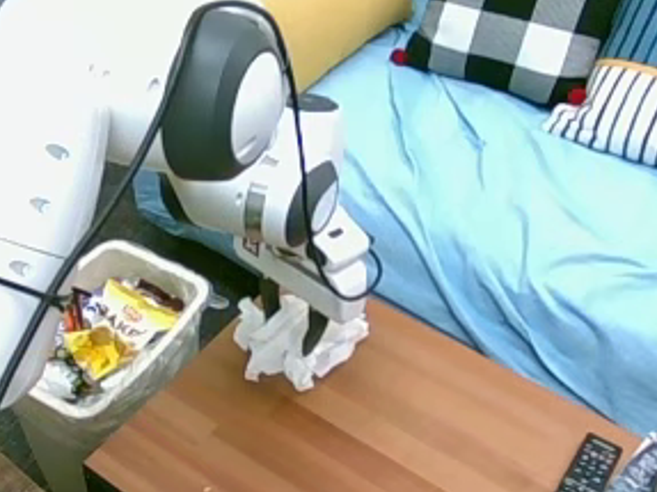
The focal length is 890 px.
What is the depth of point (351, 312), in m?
1.06
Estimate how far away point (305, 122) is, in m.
0.94
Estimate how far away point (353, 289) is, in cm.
104.0
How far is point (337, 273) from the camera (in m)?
1.02
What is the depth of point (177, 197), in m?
0.94
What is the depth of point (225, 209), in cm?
93.1
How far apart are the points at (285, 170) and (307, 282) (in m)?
0.20
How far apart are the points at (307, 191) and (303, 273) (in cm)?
18.9
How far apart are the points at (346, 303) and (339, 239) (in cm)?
7.6
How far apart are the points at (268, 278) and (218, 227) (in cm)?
21.2
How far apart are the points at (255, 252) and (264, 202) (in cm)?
23.2
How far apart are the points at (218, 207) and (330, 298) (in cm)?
20.4
